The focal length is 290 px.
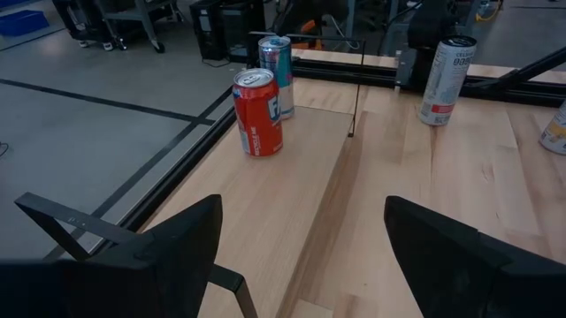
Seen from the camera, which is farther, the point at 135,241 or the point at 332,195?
the point at 332,195

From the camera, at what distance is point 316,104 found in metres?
0.647

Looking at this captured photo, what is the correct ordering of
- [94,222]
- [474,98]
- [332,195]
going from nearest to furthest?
1. [94,222]
2. [332,195]
3. [474,98]

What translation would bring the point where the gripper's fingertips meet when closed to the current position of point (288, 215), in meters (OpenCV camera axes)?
(-0.005, 0.050, 0.254)

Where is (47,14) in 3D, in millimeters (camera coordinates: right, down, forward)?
(-4060, -2523, 4847)

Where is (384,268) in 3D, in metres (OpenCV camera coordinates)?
(0.123, 0.132, 0.351)

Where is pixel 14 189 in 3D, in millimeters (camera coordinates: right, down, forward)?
(-1753, 179, 1838)

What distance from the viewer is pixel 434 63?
0.503 m

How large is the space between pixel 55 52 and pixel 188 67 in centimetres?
216.9

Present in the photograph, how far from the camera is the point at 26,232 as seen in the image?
1.543 metres

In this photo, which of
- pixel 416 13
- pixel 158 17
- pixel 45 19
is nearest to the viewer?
pixel 416 13

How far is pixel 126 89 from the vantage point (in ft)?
9.294

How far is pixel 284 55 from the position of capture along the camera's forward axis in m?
0.449

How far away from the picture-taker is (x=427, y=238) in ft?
0.273

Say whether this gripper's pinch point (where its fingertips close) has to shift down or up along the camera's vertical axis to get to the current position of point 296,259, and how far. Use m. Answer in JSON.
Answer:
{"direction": "down", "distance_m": 0.090}

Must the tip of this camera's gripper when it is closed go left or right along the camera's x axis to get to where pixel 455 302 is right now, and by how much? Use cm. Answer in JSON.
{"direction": "right", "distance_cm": 3.4}

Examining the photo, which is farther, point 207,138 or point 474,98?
point 474,98

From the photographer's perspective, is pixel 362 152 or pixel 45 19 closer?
pixel 362 152

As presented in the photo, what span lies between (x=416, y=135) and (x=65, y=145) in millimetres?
2545

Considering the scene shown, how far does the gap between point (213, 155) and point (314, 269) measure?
23.3 cm

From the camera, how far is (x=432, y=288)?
0.082 metres

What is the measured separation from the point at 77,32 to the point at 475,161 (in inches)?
194.33

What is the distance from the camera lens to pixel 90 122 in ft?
7.915

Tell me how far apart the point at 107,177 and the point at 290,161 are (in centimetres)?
183.2

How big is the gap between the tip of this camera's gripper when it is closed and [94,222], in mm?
174

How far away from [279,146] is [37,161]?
2.406 m

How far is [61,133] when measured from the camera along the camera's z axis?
2.314m
